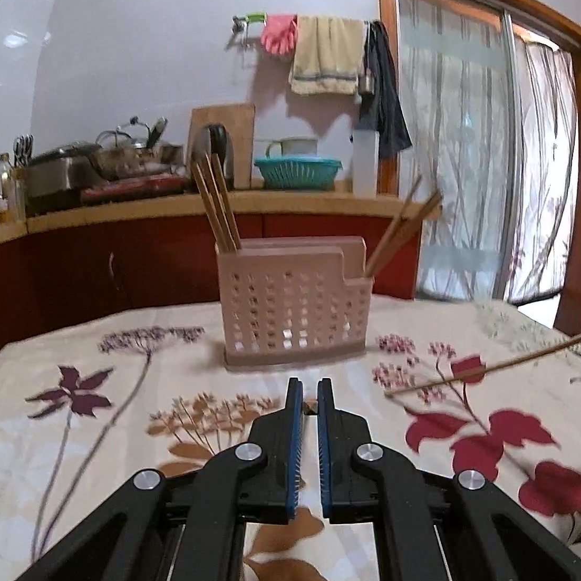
The estimated depth of the pink perforated utensil basket from the camera is 35.5 cm.
Width-wise, the pink perforated utensil basket comes in at 17.5 cm.
